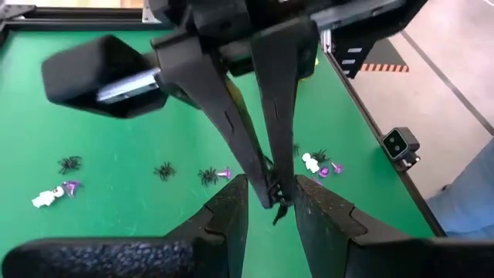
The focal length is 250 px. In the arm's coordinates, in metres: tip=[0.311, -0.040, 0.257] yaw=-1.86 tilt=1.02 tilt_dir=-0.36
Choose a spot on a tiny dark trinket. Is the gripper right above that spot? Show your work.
Tiny dark trinket: at (208, 176)
Where the gripper would land: (269, 193)
Error right in the image ≈ -0.047 m
Error up in the image ≈ 0.150 m
Image right, in the arm's axes = (cos(yaw), sin(yaw)) = (cos(-1.86), sin(-1.86)) = (-0.285, -0.958)
Image up, in the arm's axes = (-sin(yaw), cos(yaw)) = (0.958, -0.285)
Move = error right × image right + error up × image up = -0.047 × (-0.285, -0.958) + 0.150 × (0.958, -0.285) = (0.157, 0.002) m
New position = tip + move = (0.311, -0.040) + (0.157, 0.002) = (0.468, -0.038) m
Length of the move = √(0.157² + 0.002²) = 0.157 m
Lined up (within 0.02 m)? 0.157 ≥ 0.02, so no
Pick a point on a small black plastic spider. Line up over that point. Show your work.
Small black plastic spider: at (71, 163)
Where the gripper would land: (269, 193)
Error right in the image ≈ -0.259 m
Error up in the image ≈ 0.159 m
Image right, in the arm's axes = (cos(yaw), sin(yaw)) = (cos(-1.86), sin(-1.86)) = (-0.285, -0.958)
Image up, in the arm's axes = (-sin(yaw), cos(yaw)) = (0.958, -0.285)
Move = error right × image right + error up × image up = -0.259 × (-0.285, -0.958) + 0.159 × (0.958, -0.285) = (0.226, 0.203) m
New position = tip + move = (0.311, -0.040) + (0.226, 0.203) = (0.537, 0.163) m
Length of the move = √(0.226² + 0.203²) = 0.304 m
Lined up before moving (within 0.02 m)? 0.304 ≥ 0.02, so no
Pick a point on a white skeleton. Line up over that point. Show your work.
White skeleton: at (47, 197)
Where the gripper would land: (269, 193)
Error right in the image ≈ -0.264 m
Error up in the image ≈ 0.100 m
Image right, in the arm's axes = (cos(yaw), sin(yaw)) = (cos(-1.86), sin(-1.86)) = (-0.285, -0.958)
Image up, in the arm's axes = (-sin(yaw), cos(yaw)) = (0.958, -0.285)
Move = error right × image right + error up × image up = -0.264 × (-0.285, -0.958) + 0.100 × (0.958, -0.285) = (0.171, 0.224) m
New position = tip + move = (0.311, -0.040) + (0.171, 0.224) = (0.482, 0.184) m
Length of the move = √(0.171² + 0.224²) = 0.282 m
Lined up before moving (within 0.02 m)? 0.282 ≥ 0.02, so no
